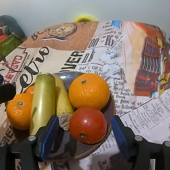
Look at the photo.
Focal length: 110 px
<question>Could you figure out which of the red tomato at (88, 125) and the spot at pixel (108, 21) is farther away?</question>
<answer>spot at pixel (108, 21)</answer>
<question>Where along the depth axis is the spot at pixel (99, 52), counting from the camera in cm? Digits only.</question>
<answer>29.3</answer>
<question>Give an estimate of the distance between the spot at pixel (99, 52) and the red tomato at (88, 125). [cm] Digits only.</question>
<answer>22.9</answer>
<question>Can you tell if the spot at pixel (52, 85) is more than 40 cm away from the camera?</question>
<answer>No.</answer>
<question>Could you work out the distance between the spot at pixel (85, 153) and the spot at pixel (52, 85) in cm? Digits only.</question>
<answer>10.9</answer>
